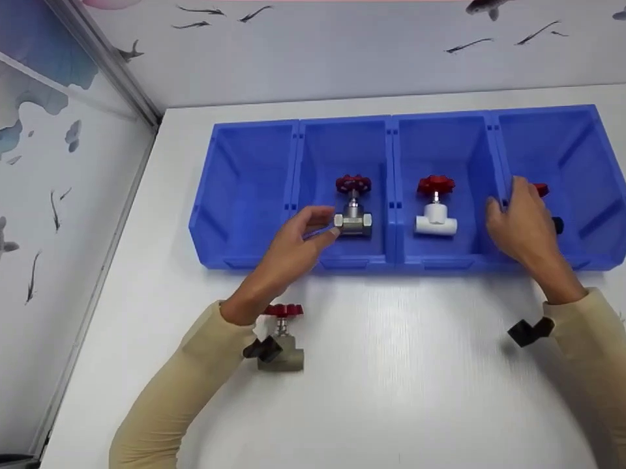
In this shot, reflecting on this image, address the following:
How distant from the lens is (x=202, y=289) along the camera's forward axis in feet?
1.958

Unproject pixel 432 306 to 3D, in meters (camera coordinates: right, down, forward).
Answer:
(0.182, 0.109, 0.518)

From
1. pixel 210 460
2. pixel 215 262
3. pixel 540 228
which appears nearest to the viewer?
pixel 540 228

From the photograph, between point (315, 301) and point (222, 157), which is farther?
point (222, 157)

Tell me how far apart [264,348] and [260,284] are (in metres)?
0.089

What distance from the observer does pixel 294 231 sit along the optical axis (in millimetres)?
426

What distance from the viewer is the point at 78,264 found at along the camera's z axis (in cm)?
66.0

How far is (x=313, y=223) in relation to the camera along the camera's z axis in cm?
49.9

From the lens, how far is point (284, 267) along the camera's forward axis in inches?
15.50

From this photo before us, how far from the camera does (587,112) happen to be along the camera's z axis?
1.645 feet

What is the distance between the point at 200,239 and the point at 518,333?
465 mm

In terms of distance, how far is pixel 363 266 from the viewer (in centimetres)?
52.6

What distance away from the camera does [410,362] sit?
0.487 metres

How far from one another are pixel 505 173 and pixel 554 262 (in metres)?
0.147

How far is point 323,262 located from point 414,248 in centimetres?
15.6

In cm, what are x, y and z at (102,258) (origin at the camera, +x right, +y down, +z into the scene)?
(-41.8, 4.7, 71.2)

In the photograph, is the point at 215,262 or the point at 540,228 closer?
the point at 540,228

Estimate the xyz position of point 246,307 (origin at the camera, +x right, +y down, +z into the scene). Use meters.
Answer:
(-0.075, 0.082, 0.392)

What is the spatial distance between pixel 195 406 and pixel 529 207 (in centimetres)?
46.4

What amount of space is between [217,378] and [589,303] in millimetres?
425

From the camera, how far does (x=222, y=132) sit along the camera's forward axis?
0.609 m

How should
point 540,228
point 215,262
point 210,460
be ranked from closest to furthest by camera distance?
point 540,228, point 210,460, point 215,262
